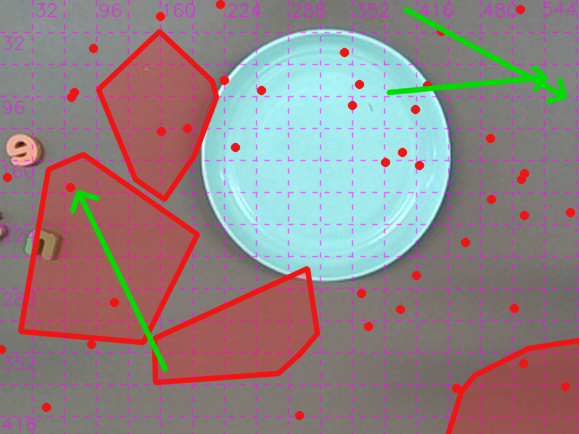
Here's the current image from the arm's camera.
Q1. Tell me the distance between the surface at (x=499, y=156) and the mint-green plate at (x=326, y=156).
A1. Going straight from the surface at (x=499, y=156) to the mint-green plate at (x=326, y=156) covers 14.5 cm.

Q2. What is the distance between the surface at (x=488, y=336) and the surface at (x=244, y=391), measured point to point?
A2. The Euclidean distance from the surface at (x=488, y=336) to the surface at (x=244, y=391) measures 22.5 cm.

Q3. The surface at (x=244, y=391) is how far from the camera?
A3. The distance between the camera and the surface at (x=244, y=391) comes out to 58.0 cm.

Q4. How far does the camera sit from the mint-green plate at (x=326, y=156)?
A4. The depth at the mint-green plate at (x=326, y=156) is 54.1 cm.

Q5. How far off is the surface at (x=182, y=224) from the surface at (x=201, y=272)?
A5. Straight-line distance, the surface at (x=201, y=272) to the surface at (x=182, y=224): 4.5 cm.

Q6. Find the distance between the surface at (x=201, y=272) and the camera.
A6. The z-distance from the camera to the surface at (x=201, y=272) is 56.6 cm.

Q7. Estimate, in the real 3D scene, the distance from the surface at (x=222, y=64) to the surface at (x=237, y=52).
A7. The direct distance between the surface at (x=222, y=64) and the surface at (x=237, y=52) works out to 1.5 cm.

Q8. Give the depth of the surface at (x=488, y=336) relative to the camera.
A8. The estimated depth of the surface at (x=488, y=336) from the camera is 55.9 cm.

